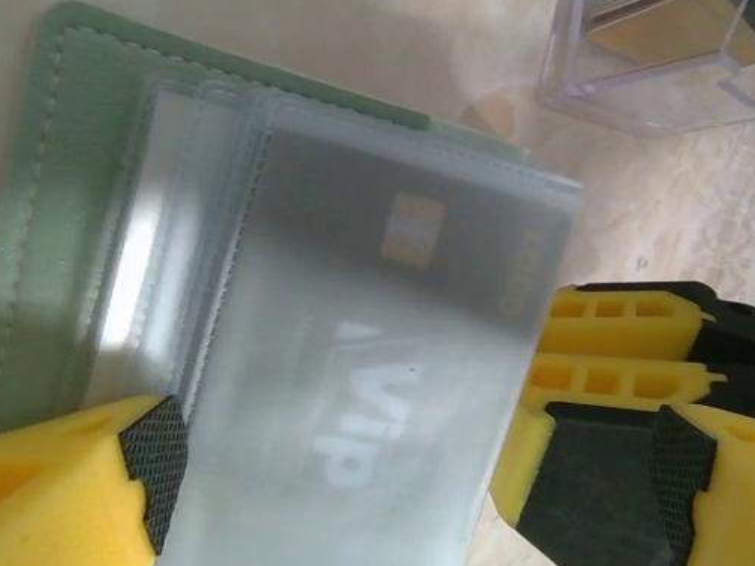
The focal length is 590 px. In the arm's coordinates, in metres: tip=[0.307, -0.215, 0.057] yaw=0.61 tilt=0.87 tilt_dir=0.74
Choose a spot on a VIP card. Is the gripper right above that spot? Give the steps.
VIP card: at (381, 361)
Going straight down, the gripper lands at: (327, 375)
Error right in the image ≈ 0.011 m
Error up in the image ≈ -0.002 m
Image right, in the arm's axes = (cos(yaw), sin(yaw)) = (cos(0.61), sin(0.61)) = (0.820, 0.573)
Image up, in the arm's axes = (-sin(yaw), cos(yaw)) = (-0.573, 0.820)
Move = error right × image right + error up × image up = 0.011 × (0.820, 0.573) + (-0.002) × (-0.573, 0.820) = (0.010, 0.005) m
Goal = tip + move = (0.307, -0.215) + (0.010, 0.005) = (0.317, -0.210) m
Distance to move = √(0.010² + 0.005²) = 0.011 m
Lined up (within 0.02 m)? 0.011 < 0.02, so yes
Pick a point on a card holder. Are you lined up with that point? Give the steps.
Card holder: at (72, 150)
Going straight down, the gripper lands at: (327, 375)
Error right in the image ≈ -0.028 m
Error up in the image ≈ 0.044 m
Image right, in the arm's axes = (cos(yaw), sin(yaw)) = (cos(0.61), sin(0.61)) = (0.820, 0.573)
Image up, in the arm's axes = (-sin(yaw), cos(yaw)) = (-0.573, 0.820)
Move = error right × image right + error up × image up = -0.028 × (0.820, 0.573) + 0.044 × (-0.573, 0.820) = (-0.048, 0.020) m
Goal = tip + move = (0.307, -0.215) + (-0.048, 0.020) = (0.259, -0.195) m
Distance to move = √((-0.048)² + 0.020²) = 0.052 m
Lined up (within 0.02 m)? 0.052 ≥ 0.02, so no
